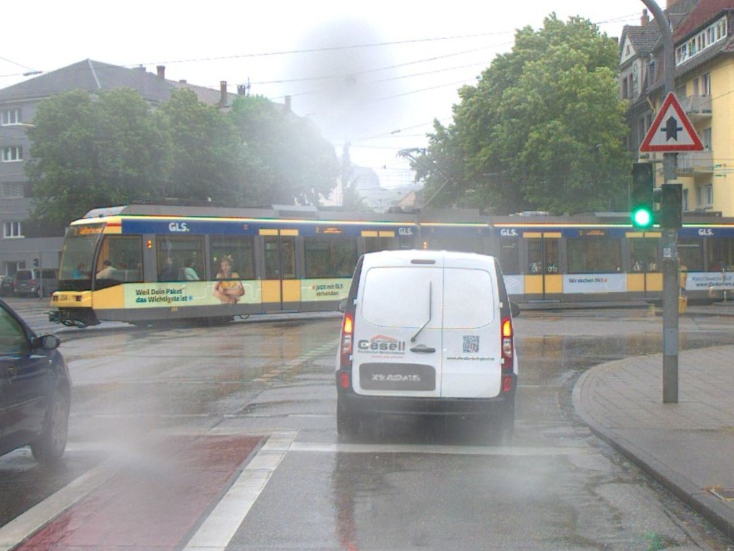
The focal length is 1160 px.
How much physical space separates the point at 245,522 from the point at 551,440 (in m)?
4.07

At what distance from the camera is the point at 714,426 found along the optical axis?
11.9 meters

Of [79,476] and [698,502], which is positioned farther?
[79,476]

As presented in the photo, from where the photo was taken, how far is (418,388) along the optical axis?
10.7 metres

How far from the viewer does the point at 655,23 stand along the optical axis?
11682 millimetres

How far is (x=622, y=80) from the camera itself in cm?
1189

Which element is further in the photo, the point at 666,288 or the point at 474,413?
the point at 666,288

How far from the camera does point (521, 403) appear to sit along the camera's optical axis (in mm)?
10659

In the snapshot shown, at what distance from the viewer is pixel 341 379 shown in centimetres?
1068

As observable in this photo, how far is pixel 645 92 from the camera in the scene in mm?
11871

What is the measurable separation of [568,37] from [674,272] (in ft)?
109

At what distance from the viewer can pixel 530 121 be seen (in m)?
63.5

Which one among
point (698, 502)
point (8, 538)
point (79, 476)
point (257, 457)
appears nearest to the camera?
point (8, 538)

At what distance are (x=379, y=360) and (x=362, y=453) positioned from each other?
2.71 ft

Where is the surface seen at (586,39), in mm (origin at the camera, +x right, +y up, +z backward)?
(2303, 2348, -12036)

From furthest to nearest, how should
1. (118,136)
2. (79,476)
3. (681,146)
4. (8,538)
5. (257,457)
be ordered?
(118,136) > (681,146) > (257,457) > (79,476) > (8,538)

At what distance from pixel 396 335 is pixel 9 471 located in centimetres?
441

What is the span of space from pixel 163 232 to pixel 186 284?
1.56 m

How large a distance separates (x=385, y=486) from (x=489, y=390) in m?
1.27

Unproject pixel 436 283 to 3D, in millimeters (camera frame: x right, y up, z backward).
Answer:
(638, -67, -10698)

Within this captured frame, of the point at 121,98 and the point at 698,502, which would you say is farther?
the point at 121,98

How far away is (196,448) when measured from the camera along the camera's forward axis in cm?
1040

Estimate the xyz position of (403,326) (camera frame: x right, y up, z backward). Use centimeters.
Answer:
(34, -45, -1069)
